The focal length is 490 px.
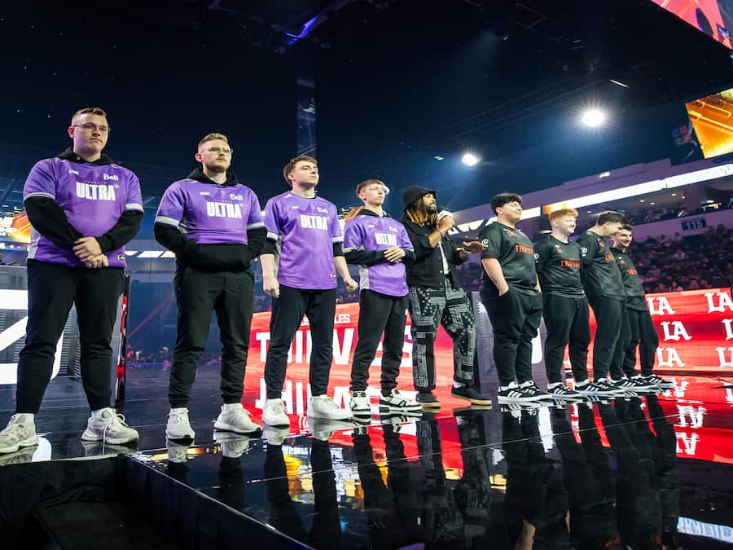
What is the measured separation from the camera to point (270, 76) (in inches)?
344

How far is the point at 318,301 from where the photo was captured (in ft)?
9.72

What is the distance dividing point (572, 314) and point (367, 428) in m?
2.28

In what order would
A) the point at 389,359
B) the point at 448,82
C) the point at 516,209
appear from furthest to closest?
the point at 448,82
the point at 516,209
the point at 389,359

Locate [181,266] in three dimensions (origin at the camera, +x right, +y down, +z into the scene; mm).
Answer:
(-980, -43, 2501)

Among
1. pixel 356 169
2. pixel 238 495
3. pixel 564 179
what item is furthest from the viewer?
pixel 564 179

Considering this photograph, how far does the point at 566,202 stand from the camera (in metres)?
20.3

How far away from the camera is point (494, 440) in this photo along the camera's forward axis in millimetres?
2181

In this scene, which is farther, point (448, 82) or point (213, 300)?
point (448, 82)

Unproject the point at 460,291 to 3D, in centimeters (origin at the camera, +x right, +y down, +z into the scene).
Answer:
(74, 13, 394)

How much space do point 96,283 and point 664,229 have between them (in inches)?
836

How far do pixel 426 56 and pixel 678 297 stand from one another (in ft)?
18.8

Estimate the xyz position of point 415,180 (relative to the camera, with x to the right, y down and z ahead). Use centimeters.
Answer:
(139, -274, 1428)

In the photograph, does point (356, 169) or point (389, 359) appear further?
point (356, 169)

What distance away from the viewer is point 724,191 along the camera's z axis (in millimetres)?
19131

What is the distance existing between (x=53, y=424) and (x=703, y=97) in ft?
61.7

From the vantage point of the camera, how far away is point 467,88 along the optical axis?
9.94 meters

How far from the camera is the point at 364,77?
9.29 meters

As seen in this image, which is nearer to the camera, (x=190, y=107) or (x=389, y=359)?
(x=389, y=359)

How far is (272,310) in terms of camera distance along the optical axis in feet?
9.43

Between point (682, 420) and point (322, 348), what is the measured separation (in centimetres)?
190

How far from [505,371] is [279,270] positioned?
1.92 metres

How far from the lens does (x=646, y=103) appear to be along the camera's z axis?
11.1m
